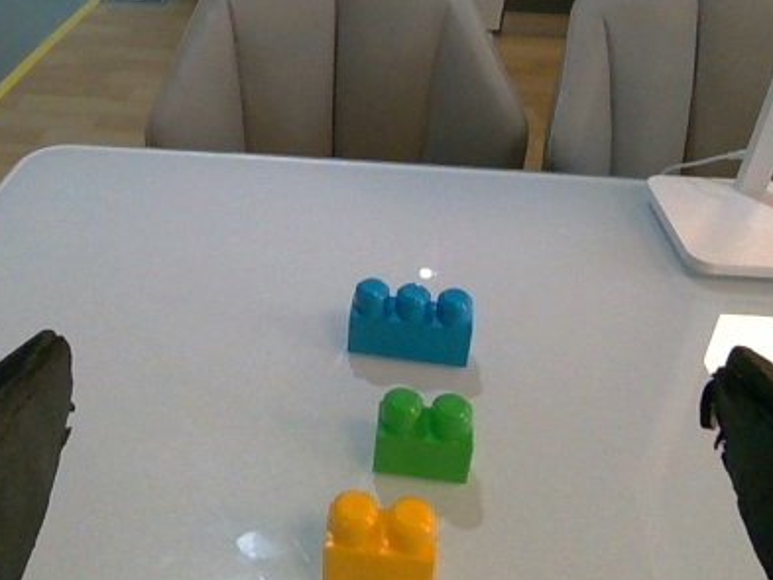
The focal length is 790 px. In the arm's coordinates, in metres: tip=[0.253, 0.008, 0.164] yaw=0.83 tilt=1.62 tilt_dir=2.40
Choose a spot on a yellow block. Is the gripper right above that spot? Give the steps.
Yellow block: pixel (378, 545)
Going straight down, the gripper lands: below the image
Gap right in the image ≈ 0.034 m
Gap up in the image ≈ 0.214 m
Image right, in the arm's axes = (cos(yaw), sin(yaw)) = (cos(0.83), sin(0.83)) = (0.675, 0.738)
Image up, in the arm's axes = (-sin(yaw), cos(yaw)) = (-0.738, 0.675)
Move = gap right · image right + gap up · image up = 0.034 · (0.675, 0.738) + 0.214 · (-0.738, 0.675) = (-0.135, 0.170) m
Goal = tip + move = (0.253, 0.008) + (-0.135, 0.170) = (0.118, 0.178) m
Length of the move = √((-0.135)² + 0.170²) = 0.217 m
Lined up (within 0.02 m)? 0.217 ≥ 0.02, so no
